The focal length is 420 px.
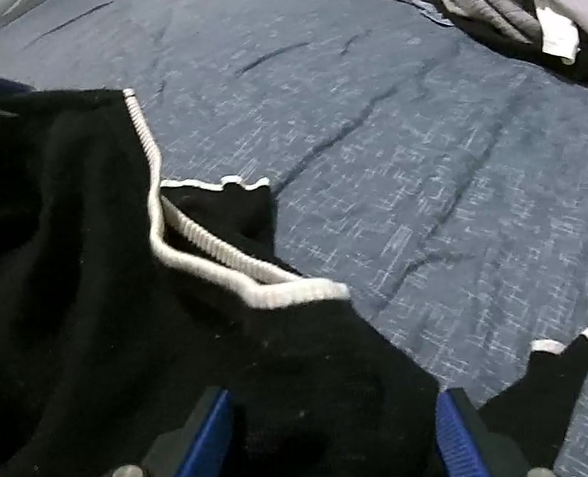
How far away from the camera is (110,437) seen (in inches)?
5.29

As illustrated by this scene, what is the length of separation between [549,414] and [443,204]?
16.7cm

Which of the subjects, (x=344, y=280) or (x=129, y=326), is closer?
(x=129, y=326)

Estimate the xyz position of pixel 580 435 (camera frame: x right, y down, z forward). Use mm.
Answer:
(165, 111, 180)

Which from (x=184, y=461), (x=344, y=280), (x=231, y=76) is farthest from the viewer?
(x=231, y=76)

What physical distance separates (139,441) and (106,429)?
0.55 inches

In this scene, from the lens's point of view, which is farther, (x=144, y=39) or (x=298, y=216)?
(x=144, y=39)

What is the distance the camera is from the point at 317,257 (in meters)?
0.274

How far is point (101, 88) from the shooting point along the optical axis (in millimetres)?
455

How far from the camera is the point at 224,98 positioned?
40.0cm

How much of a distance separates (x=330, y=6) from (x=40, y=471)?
0.634m

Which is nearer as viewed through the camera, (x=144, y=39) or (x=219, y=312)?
(x=219, y=312)

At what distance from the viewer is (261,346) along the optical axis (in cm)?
14.8

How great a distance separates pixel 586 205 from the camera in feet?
0.943

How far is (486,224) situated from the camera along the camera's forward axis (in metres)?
0.280

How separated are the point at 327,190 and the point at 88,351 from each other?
208 mm

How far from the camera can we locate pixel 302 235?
0.941 ft

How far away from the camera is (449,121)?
358mm

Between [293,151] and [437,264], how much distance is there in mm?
150

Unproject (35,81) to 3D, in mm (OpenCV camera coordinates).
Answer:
(-389, -242, 507)

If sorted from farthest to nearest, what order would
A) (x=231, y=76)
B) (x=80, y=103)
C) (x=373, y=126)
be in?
(x=231, y=76) > (x=373, y=126) > (x=80, y=103)

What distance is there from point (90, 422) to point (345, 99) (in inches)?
13.47

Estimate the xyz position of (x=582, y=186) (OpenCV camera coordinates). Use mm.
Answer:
(249, -54, 302)
